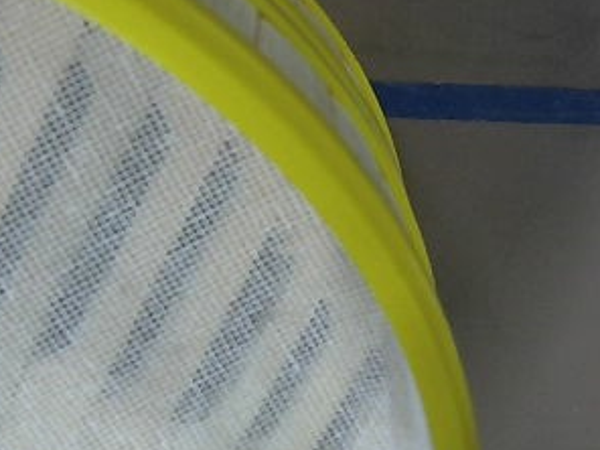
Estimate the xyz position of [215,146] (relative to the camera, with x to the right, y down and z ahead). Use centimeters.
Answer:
(-1.4, -1.3, 15.4)

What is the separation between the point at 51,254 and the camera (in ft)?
0.536

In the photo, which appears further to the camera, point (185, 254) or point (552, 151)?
point (552, 151)

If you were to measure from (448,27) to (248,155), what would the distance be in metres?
0.100

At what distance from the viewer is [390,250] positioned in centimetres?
12.3

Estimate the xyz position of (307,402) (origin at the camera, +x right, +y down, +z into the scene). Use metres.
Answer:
(0.001, 0.033, 0.175)

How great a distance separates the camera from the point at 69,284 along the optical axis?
0.544ft

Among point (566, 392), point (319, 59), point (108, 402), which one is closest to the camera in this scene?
point (319, 59)

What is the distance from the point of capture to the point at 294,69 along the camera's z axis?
0.132m

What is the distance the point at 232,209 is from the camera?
0.522 feet

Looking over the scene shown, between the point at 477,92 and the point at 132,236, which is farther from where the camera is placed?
the point at 477,92

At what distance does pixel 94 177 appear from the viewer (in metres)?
0.157

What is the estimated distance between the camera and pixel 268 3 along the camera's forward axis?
162 millimetres

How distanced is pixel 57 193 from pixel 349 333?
55 mm

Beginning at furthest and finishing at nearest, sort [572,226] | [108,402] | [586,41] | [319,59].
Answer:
[572,226], [586,41], [108,402], [319,59]

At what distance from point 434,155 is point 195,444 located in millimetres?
107

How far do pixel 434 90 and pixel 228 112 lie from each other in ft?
0.444

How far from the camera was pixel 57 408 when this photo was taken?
0.176 metres

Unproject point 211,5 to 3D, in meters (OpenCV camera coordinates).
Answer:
(-0.012, -0.029, 0.124)

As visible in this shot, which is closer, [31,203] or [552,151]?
[31,203]

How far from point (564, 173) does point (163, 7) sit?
16.4cm

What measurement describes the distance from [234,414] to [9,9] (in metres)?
0.081

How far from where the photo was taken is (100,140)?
154 millimetres
